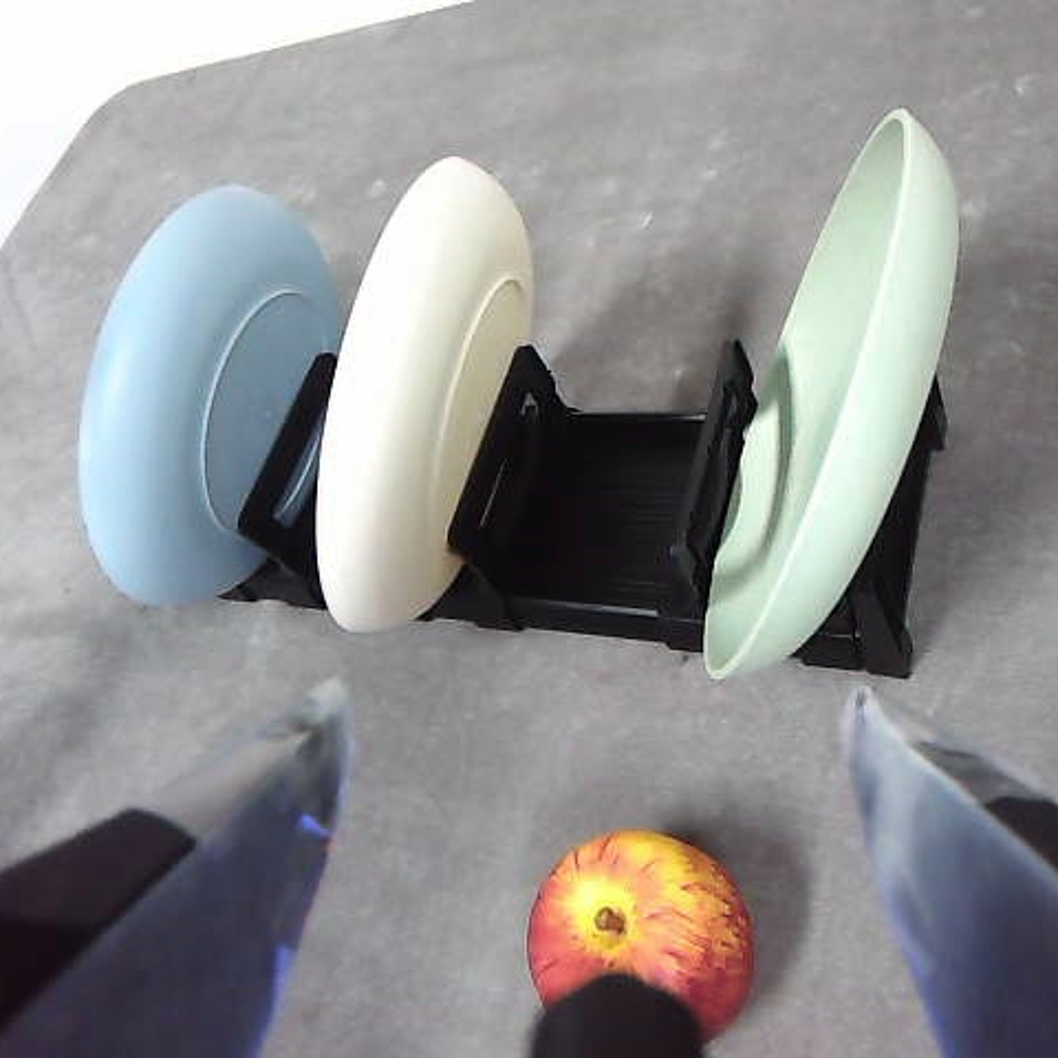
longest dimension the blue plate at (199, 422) 18.6 cm
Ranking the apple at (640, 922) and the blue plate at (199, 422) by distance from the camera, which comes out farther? the blue plate
